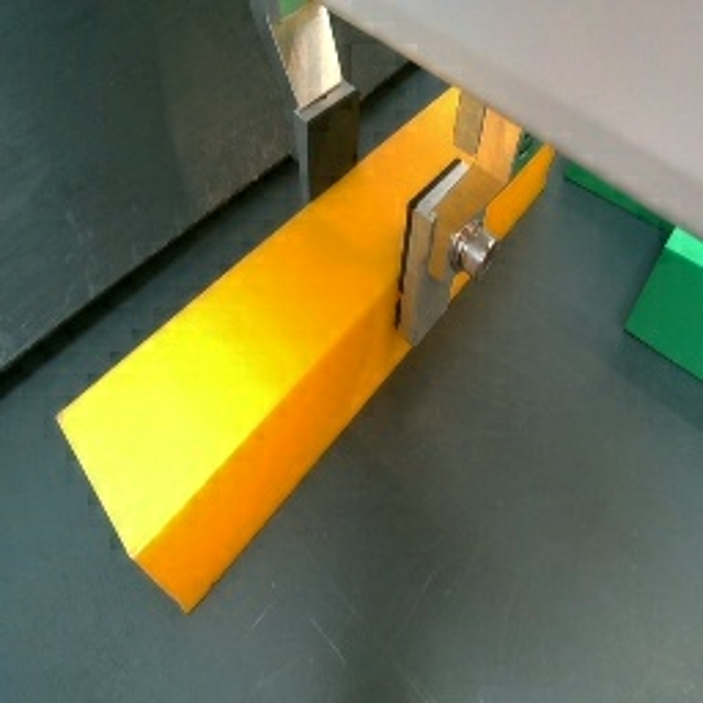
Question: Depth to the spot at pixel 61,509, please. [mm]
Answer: roughly 132 millimeters

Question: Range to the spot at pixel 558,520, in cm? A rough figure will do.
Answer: roughly 13 centimeters

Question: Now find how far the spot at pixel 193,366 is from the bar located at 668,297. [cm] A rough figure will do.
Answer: roughly 15 centimeters

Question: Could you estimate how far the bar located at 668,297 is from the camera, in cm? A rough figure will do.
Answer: roughly 14 centimeters

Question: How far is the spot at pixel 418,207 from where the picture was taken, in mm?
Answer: roughly 123 millimeters

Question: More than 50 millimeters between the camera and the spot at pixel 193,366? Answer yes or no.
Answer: yes

